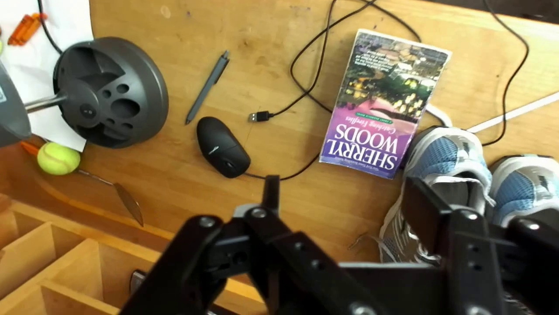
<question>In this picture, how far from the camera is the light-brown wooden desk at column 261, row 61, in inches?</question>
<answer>17.7</answer>
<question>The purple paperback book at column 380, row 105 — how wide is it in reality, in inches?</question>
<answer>4.1</answer>
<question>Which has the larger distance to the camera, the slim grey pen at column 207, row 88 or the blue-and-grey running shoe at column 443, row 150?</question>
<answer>slim grey pen</answer>
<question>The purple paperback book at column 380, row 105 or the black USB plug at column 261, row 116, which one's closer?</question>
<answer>purple paperback book</answer>
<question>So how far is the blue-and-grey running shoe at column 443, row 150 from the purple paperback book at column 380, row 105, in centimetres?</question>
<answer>8.9</answer>
